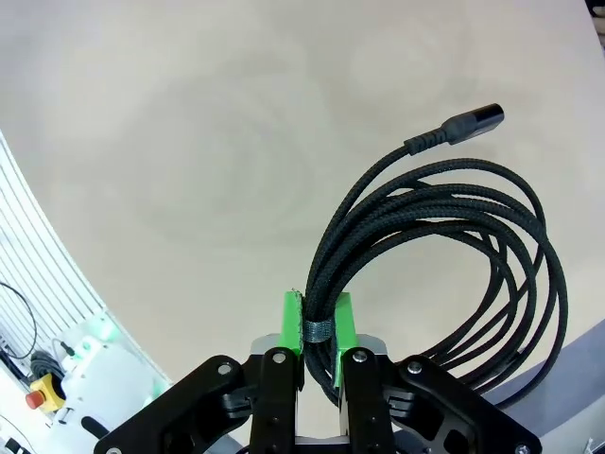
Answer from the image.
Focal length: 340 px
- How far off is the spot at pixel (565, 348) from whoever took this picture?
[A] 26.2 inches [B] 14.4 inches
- B
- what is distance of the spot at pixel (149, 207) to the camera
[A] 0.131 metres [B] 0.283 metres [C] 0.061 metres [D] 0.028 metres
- B
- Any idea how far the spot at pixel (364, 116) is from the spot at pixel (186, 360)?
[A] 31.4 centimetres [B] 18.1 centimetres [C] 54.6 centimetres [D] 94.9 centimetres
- A
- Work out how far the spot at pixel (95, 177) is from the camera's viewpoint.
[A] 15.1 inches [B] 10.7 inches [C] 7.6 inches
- B
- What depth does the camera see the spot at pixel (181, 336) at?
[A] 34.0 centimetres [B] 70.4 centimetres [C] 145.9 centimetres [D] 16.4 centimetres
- A
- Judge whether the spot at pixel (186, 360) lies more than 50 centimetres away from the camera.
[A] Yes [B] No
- B
